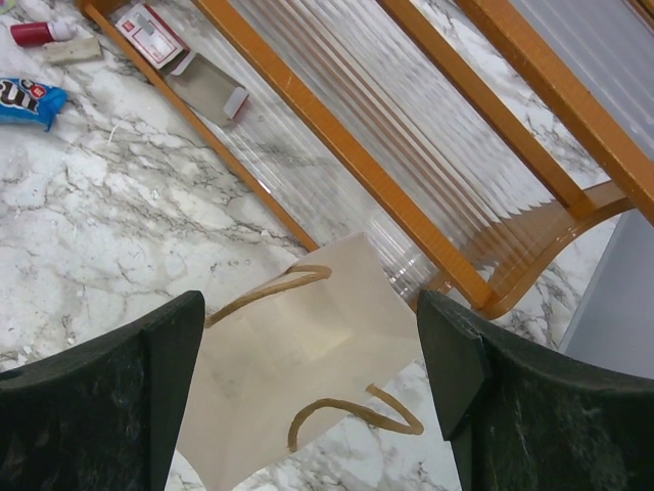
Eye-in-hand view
The remaining forward travel before the fingers are even with the blue packet at (28, 101) is 27.7 centimetres.
Compared with the fingertips, the blue packet at (28, 101) sits off to the side by 28.0 centimetres to the left.
The distance separating the paper bag at (300, 347) from the fingertips is 29.7 centimetres.
